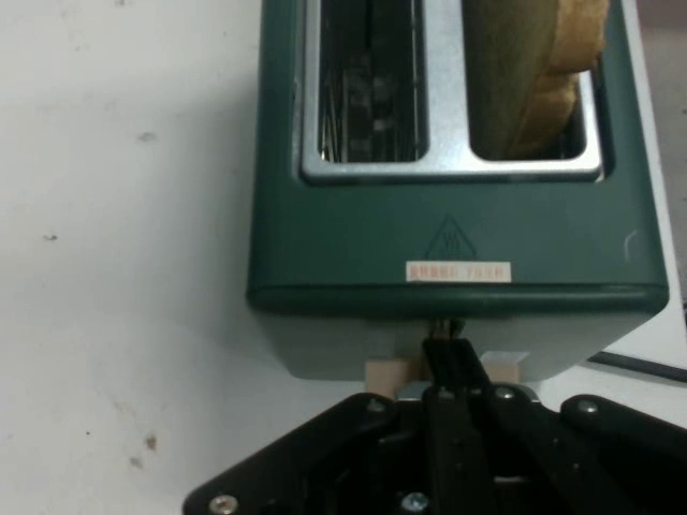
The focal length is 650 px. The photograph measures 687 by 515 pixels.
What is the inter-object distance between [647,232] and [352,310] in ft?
0.290

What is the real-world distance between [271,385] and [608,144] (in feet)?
0.691

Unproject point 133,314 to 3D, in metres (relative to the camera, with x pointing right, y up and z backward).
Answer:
(-0.114, -0.032, -0.355)

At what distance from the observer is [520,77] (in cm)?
20.7

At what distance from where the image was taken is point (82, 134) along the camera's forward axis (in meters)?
0.389

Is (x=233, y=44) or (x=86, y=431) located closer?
(x=86, y=431)

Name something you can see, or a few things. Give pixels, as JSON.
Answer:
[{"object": "beige lever", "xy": [389, 377]}]

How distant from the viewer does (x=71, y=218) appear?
37.3cm

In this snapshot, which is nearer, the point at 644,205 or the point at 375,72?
the point at 644,205

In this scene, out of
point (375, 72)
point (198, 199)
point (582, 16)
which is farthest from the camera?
point (198, 199)

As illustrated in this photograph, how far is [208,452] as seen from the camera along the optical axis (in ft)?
1.086

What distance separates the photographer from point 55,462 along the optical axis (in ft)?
1.092

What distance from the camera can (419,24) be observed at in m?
0.214

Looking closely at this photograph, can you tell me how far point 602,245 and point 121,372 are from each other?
0.841ft

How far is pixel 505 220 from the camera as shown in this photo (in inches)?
7.47

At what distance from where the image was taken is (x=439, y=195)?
7.59 inches

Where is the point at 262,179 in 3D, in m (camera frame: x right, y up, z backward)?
(-0.025, 0.024, -0.200)

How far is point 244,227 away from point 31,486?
0.170m
